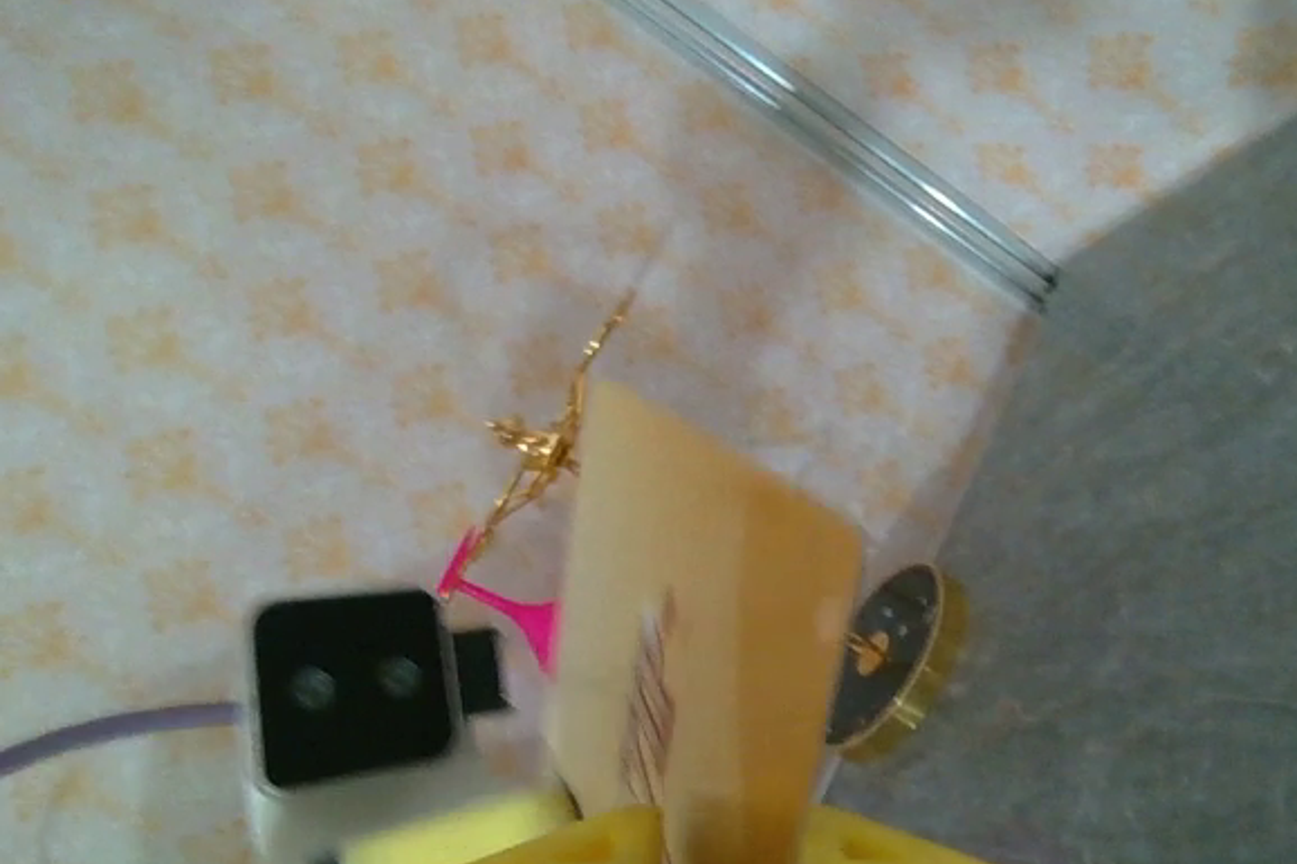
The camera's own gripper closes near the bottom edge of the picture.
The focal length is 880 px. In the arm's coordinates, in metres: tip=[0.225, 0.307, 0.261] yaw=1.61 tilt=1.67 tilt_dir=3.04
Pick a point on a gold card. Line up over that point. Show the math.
Gold card: pixel (710, 580)
Spot straight below the gripper: (730, 847)
Gap right in the picture: about 0.023 m, ignoring height (the point only appears left of the landing spot because of the viewpoint)
Gap up in the picture: about 0.003 m
Picture right, in the arm's axes = (cos(yaw), sin(yaw)) = (cos(1.61), sin(1.61)) = (-0.039, 0.999)
Picture up, in the arm's axes = (-sin(yaw), cos(yaw)) = (-0.999, -0.039)
Move = gap right * picture right + gap up * picture up = 0.023 * (-0.039, 0.999) + 0.003 * (-0.999, -0.039) = (-0.004, 0.023) m
Goal = tip + move = (0.225, 0.307) + (-0.004, 0.023) = (0.221, 0.330) m
Length of the move = sqrt((-0.004)^2 + 0.023^2) = 0.023 m
Lined up already (within 0.02 m)? 0.023 >= 0.02, so no
